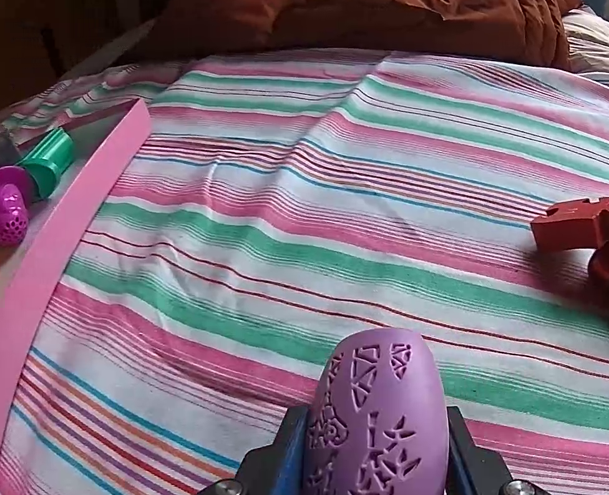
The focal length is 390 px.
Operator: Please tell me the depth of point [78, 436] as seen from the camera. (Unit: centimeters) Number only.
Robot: 12
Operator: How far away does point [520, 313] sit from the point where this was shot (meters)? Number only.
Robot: 0.14
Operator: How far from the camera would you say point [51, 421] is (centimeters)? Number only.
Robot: 13
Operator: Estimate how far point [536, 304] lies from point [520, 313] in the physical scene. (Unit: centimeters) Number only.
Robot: 1
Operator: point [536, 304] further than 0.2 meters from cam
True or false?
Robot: false
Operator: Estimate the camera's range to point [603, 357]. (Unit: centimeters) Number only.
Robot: 12
